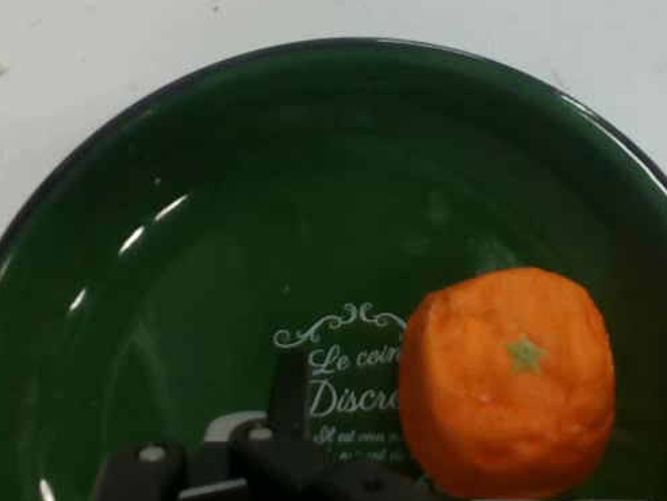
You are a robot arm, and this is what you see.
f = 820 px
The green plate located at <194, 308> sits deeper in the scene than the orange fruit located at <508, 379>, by two inches.
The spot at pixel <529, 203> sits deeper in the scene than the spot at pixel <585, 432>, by two inches.
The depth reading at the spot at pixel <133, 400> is ten inches.
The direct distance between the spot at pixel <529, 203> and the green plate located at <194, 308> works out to four inches.
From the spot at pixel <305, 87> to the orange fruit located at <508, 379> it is four inches.
